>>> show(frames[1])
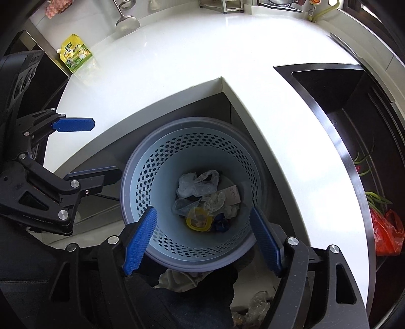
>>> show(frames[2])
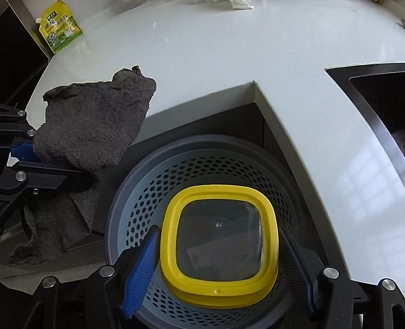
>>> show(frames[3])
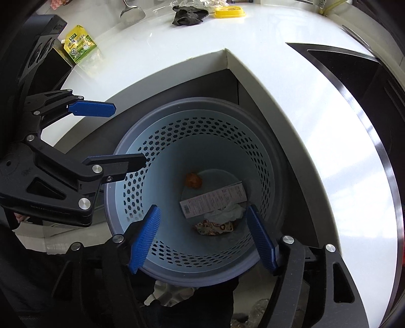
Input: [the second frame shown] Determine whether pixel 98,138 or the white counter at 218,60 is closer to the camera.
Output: Pixel 98,138.
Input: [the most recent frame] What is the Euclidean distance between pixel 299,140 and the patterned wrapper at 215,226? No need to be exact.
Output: Roughly 33cm.
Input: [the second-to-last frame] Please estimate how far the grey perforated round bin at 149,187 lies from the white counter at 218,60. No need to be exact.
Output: Roughly 21cm.
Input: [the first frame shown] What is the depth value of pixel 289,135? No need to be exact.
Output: Roughly 12cm.
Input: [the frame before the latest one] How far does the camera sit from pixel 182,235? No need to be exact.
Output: Roughly 11cm.
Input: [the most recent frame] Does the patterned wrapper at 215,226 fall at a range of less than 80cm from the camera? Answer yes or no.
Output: Yes.
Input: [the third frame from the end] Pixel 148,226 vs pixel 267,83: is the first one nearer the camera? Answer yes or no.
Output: Yes.
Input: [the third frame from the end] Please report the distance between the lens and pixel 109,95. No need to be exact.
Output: Roughly 20cm.
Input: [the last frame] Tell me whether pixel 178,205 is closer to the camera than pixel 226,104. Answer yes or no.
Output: No.
